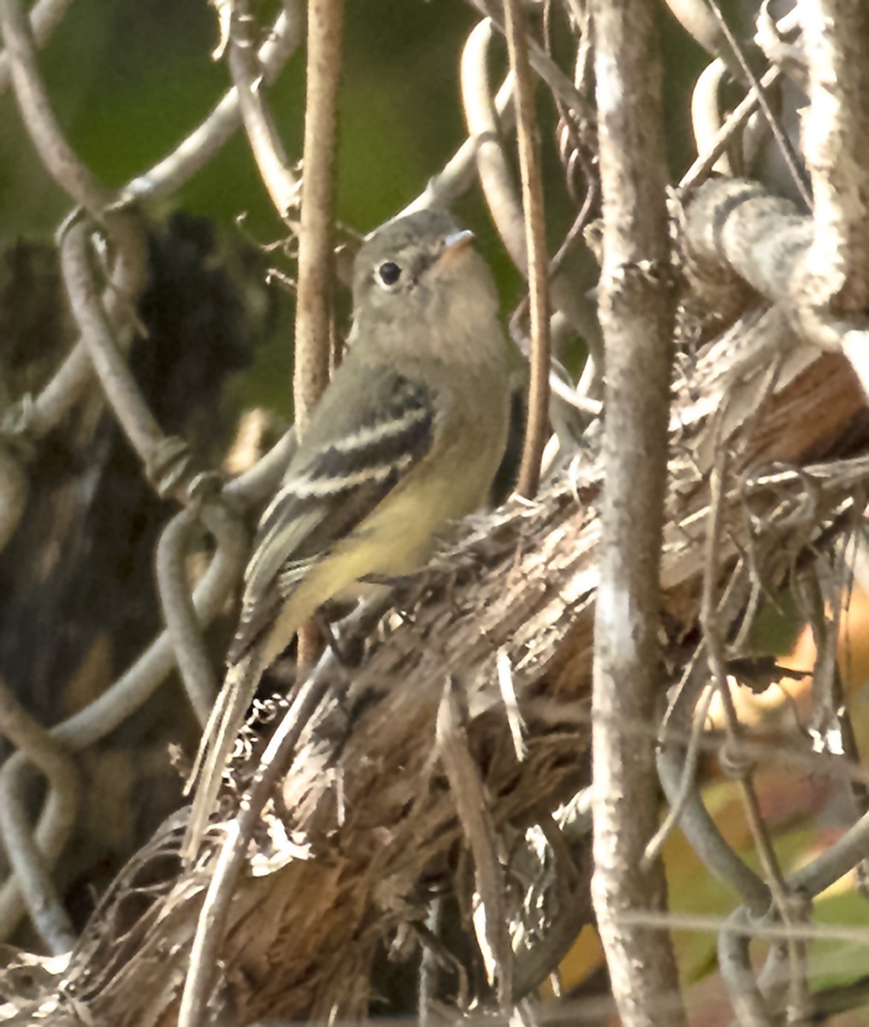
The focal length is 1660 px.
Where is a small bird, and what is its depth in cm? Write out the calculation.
Position in the image: (373, 455)
Edge pixels: (183, 851), (469, 234)
Size in the image = √((469 - 183)² + (851 - 234)²) = 680 px
Real size ≈ 13.5 cm
Depth = focal length · real size / size in the image = 1660 · 13.5 / 680 = 33.0 cm
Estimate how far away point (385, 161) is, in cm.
37.6
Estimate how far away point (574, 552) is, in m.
0.263
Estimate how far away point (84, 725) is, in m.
0.371
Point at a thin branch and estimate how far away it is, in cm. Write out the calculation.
Position in the image: (478, 838)
Edge pixels: (447, 678), (509, 1007)
Size in the image = √((509 - 447)² + (1007 - 678)²) = 335 px
Real size ≈ 5.3 cm
Depth = focal length · real size / size in the image = 1660 · 5.3 / 335 = 26.3 cm
